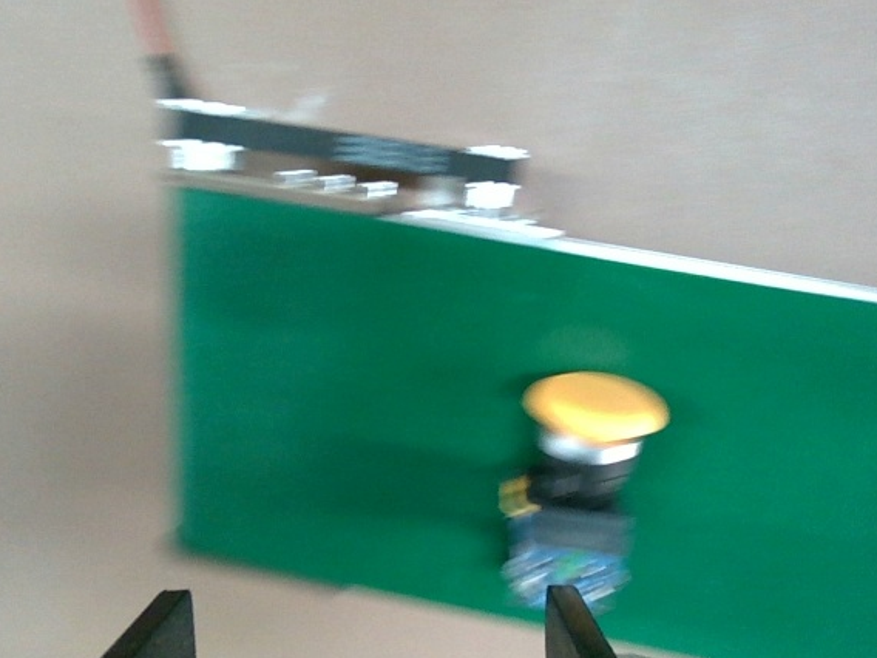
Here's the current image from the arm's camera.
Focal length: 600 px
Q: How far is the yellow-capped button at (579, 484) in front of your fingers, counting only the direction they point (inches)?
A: Something like 1.9 inches.
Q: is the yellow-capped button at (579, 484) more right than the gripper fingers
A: Yes.
